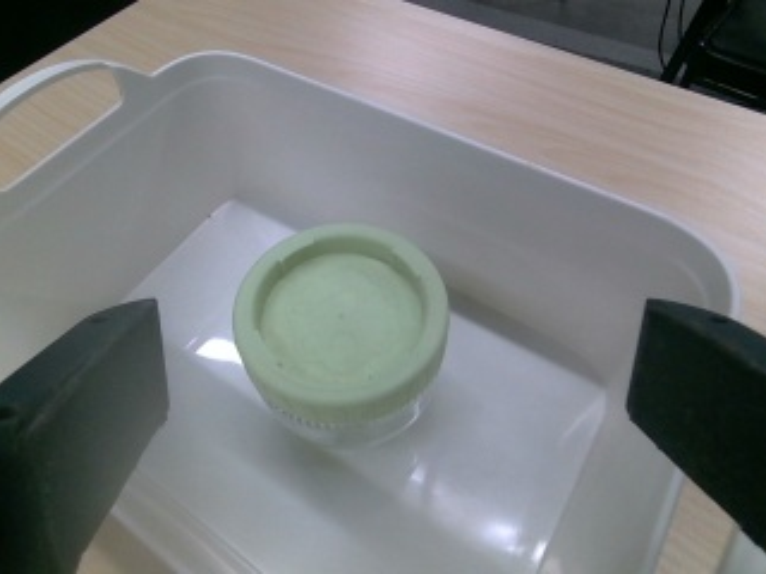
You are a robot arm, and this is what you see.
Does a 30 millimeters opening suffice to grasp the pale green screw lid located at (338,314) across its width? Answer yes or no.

no

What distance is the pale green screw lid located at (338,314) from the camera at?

roughly 195 millimeters

